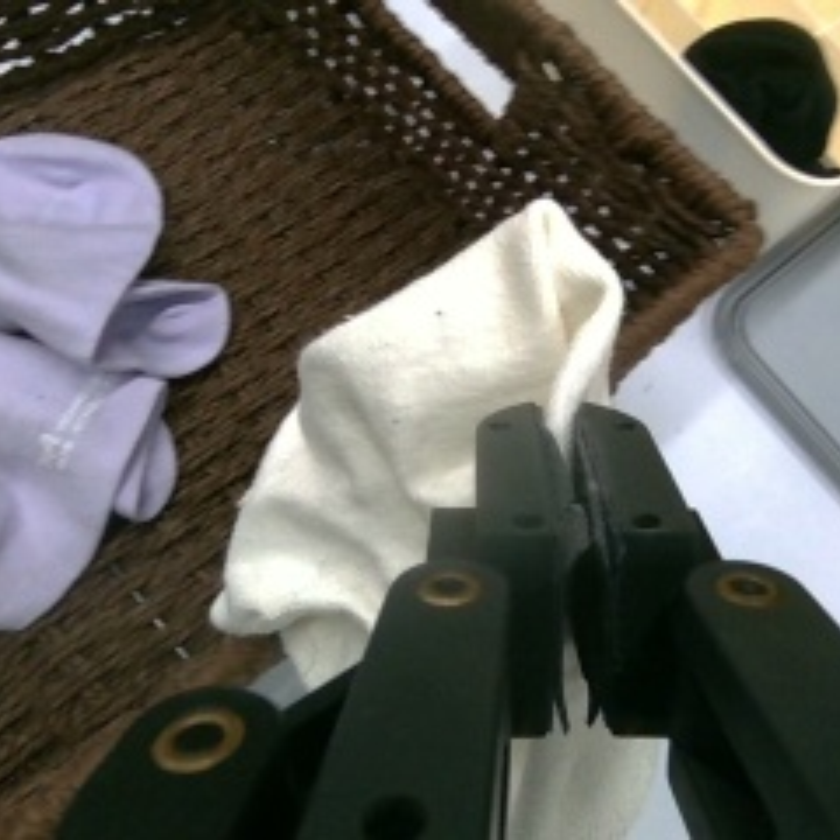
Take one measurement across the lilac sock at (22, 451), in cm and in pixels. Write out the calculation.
True size ≈ 9.2 cm
Endpoints: (22, 341), (22, 624)
Size in pixels = 624 - 341 = 283 px
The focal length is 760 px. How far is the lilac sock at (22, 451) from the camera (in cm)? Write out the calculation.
Depth = focal length * true size / size in pixels = 760 * 9.2 / 283 = 24.7 cm
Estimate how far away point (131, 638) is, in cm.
24.6
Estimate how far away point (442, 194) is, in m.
0.323
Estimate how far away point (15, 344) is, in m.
0.252
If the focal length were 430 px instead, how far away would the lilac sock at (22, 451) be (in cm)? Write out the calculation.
Depth = focal length * true size / size in pixels = 430 * 9.2 / 283 = 14.0 cm
